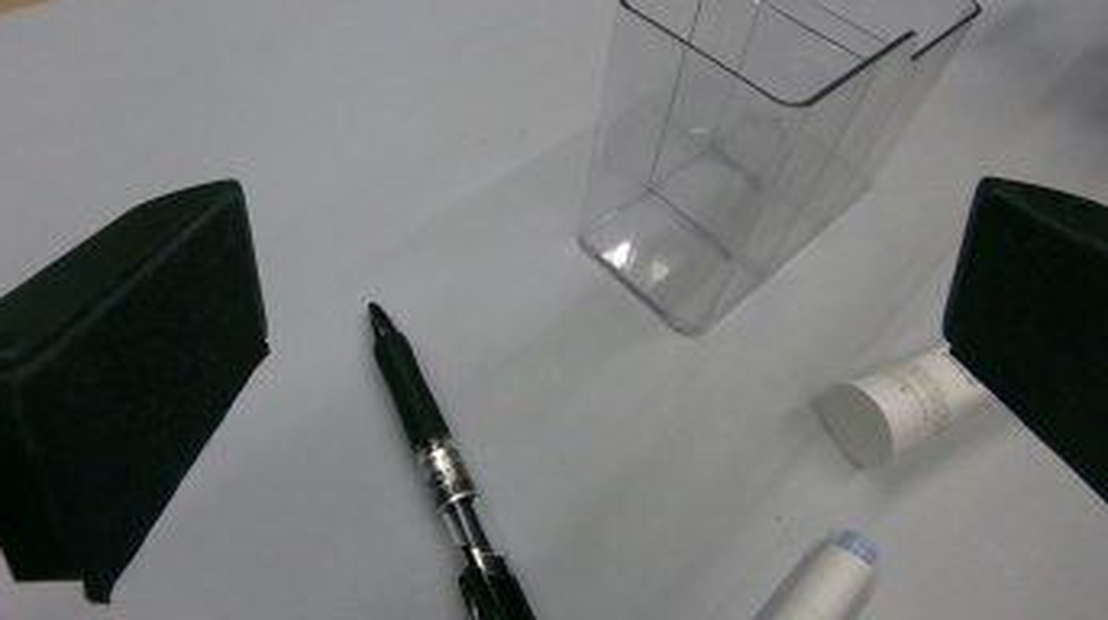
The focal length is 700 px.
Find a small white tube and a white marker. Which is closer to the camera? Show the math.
Small white tube: at (906, 405), depth ≈ 20.3 cm
White marker: at (818, 576), depth ≈ 18.2 cm
Comparison: 18.2 < 20.3
Answer: white marker
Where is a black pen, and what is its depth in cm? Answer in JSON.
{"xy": [440, 469], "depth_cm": 19.6}
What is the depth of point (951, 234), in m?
0.288
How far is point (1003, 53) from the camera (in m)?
0.389
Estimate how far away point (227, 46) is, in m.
0.335
